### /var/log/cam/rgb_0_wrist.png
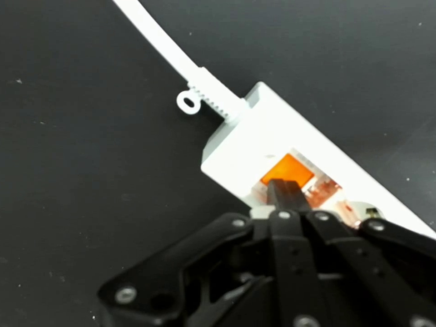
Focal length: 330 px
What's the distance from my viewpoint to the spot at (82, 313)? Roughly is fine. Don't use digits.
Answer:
Eight centimetres.
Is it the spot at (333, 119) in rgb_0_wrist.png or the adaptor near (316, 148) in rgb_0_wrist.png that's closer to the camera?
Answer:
The adaptor near (316, 148) in rgb_0_wrist.png.
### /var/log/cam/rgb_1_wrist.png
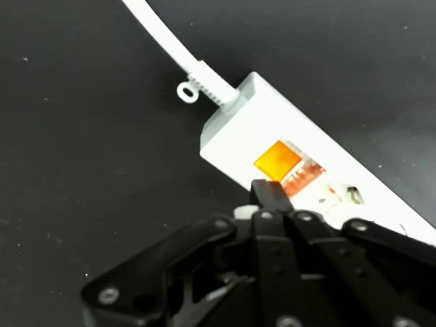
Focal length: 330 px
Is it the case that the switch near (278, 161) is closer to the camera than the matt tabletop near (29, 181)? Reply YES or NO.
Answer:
YES.
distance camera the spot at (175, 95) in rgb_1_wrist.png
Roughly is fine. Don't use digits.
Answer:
Twenty-one centimetres.
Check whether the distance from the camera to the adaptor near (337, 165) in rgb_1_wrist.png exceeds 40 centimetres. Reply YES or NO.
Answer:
NO.
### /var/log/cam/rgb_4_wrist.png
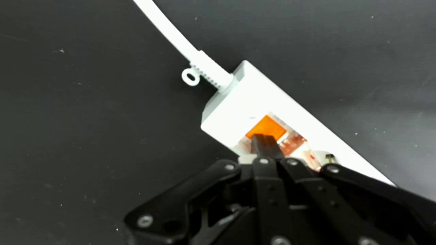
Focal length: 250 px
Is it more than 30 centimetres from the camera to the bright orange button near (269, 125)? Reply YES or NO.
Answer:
NO.
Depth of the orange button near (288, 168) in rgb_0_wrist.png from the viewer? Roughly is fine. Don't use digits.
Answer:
Seventeen centimetres.
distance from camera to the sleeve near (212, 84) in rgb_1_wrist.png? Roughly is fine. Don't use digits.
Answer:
Eighteen centimetres.
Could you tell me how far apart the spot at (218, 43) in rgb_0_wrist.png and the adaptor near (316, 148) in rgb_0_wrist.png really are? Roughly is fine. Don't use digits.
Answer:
Eight centimetres.
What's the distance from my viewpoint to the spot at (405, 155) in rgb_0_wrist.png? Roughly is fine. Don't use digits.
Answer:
Twenty centimetres.
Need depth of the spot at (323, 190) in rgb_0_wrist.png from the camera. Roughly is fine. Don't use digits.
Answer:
Seventeen centimetres.
